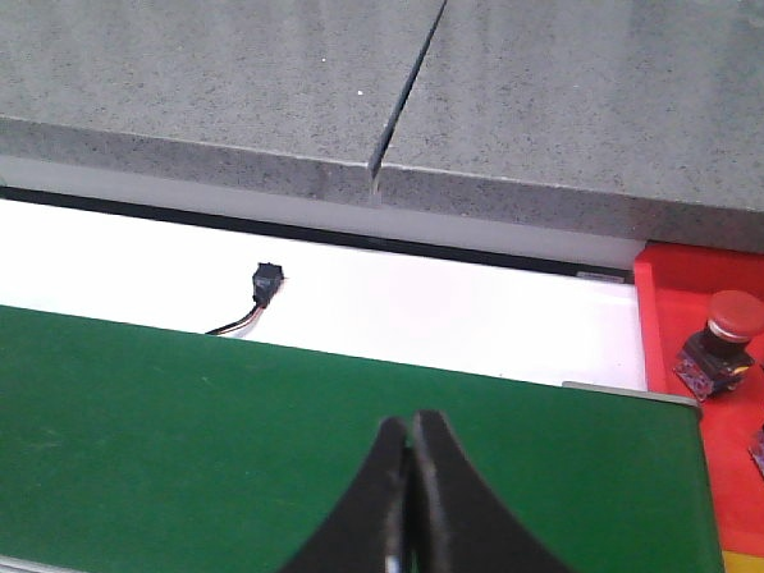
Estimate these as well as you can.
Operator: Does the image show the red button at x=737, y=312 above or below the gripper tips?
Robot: above
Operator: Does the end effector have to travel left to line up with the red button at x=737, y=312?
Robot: no
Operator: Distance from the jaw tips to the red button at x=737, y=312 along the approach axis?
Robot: 0.275 m
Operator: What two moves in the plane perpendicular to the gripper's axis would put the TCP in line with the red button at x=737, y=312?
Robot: 0.205 m to the right, then 0.082 m down
